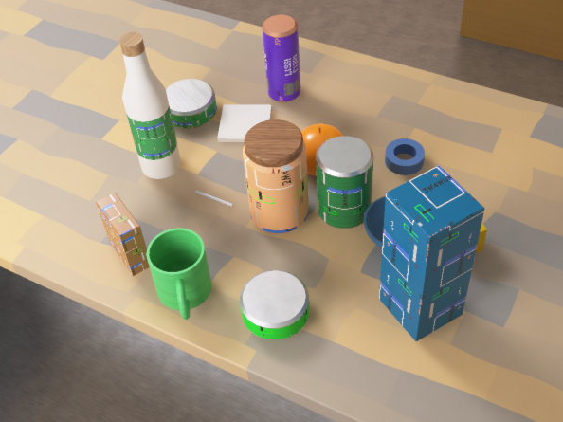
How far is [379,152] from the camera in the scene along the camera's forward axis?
3.827 ft

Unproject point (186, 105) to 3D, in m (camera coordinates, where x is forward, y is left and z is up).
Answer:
(1.205, 0.146, 0.161)

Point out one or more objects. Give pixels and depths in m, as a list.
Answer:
- can (344, 181): 1.000 m
- box (428, 250): 0.822 m
- tile (241, 120): 1.216 m

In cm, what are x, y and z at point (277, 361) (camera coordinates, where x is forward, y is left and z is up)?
(95.0, 0.5, -18.0)

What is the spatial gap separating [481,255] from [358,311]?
182mm

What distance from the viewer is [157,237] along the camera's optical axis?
0.98m

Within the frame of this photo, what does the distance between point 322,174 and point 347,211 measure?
0.220 feet

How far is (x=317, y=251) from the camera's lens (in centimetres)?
105.4

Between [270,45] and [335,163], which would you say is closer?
[335,163]

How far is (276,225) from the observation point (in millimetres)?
1057

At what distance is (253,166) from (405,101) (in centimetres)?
35.4

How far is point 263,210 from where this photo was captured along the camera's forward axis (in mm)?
1041

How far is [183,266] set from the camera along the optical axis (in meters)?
1.04

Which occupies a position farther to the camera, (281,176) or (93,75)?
(93,75)

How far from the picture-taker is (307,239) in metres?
1.07

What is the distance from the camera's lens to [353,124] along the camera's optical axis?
1.21 metres

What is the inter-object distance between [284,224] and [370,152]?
0.15 meters

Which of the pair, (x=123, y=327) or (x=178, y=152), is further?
(x=123, y=327)
